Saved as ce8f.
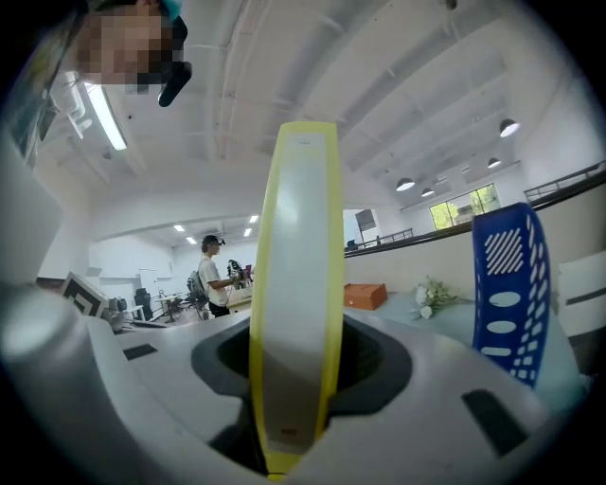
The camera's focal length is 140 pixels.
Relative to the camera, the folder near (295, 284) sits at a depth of 0.07 metres.
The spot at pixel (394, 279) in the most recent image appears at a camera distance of 0.67 metres.
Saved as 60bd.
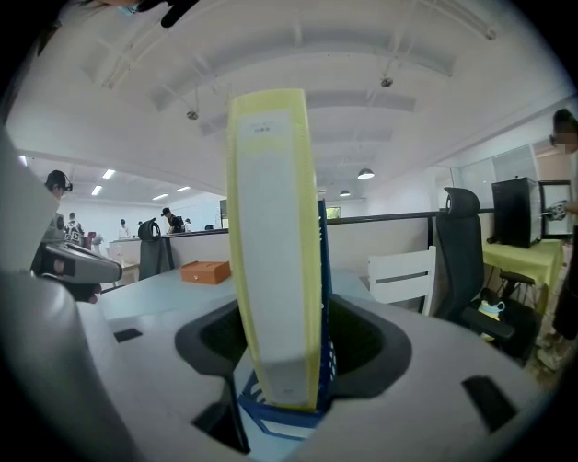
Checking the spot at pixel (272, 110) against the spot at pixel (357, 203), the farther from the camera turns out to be the spot at pixel (357, 203).
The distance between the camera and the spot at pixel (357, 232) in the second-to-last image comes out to 5.25 metres.
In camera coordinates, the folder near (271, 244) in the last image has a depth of 0.07 metres.
